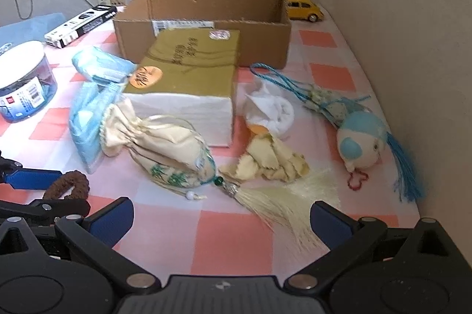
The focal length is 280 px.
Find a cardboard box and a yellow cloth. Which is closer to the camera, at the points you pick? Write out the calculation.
Cardboard box: at (257, 14), depth ~ 40.9 cm
Yellow cloth: at (268, 157), depth ~ 20.7 cm
Compare the depths: 20.7 < 40.9
Answer: yellow cloth
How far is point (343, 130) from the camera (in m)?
0.223
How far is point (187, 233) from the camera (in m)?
0.192
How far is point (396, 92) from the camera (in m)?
0.266
